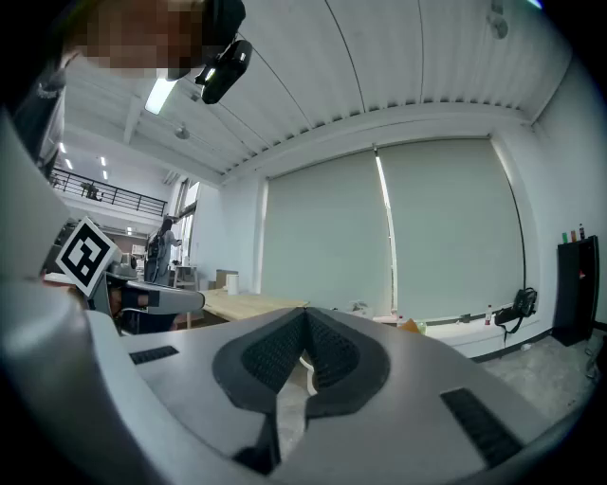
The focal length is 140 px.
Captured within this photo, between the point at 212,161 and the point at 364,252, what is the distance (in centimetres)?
296.4

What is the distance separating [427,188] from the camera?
1226 mm

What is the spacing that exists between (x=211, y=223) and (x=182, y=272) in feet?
4.621

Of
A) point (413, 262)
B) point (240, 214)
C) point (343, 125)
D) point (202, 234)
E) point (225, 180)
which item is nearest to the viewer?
point (413, 262)

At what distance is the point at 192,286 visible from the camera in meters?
2.315

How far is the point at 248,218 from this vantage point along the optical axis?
7.098ft

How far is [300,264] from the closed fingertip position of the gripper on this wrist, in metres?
1.764

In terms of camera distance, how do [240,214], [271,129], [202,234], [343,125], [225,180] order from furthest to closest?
[202,234], [225,180], [240,214], [271,129], [343,125]

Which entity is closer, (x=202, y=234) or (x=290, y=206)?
(x=290, y=206)

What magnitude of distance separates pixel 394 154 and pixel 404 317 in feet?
6.053

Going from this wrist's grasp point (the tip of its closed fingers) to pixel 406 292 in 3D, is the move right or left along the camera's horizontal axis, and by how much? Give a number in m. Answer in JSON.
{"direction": "right", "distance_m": 1.023}

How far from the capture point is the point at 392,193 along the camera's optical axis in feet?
4.617

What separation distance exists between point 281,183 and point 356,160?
3.847 feet

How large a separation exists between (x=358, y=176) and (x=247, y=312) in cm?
187.5

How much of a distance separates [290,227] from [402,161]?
1659mm

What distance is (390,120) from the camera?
123.3 cm

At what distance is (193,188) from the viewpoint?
458.0 centimetres

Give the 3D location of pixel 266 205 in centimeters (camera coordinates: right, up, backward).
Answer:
(-63.0, 57.4, -225.3)

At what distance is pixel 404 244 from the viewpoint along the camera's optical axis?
1.300m

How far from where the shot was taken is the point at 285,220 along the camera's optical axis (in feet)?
6.716

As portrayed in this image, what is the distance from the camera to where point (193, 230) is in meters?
3.224

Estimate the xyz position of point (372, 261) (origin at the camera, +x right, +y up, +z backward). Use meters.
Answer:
(0.719, -0.235, -1.460)

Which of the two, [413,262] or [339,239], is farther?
[339,239]

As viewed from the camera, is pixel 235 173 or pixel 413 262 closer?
pixel 413 262

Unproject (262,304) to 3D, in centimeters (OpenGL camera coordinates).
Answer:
(-42.9, -63.6, -131.4)

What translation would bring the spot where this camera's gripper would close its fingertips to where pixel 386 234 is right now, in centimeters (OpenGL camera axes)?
(87.4, 11.6, -131.5)

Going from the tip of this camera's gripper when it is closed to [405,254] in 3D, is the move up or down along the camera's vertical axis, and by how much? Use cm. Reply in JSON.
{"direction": "down", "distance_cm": 9.1}
